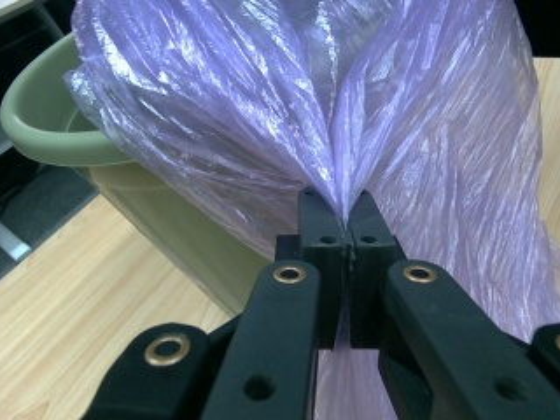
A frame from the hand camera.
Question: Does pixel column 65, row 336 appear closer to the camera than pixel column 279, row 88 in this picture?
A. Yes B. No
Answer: B

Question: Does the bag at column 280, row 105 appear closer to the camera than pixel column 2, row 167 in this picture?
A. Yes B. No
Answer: A

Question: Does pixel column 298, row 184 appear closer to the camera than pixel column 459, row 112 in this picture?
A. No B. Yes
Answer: B

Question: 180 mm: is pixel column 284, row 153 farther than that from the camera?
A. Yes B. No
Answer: B

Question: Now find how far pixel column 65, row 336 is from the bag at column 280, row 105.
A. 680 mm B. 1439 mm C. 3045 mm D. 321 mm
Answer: D

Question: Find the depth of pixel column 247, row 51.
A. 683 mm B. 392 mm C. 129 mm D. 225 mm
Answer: C

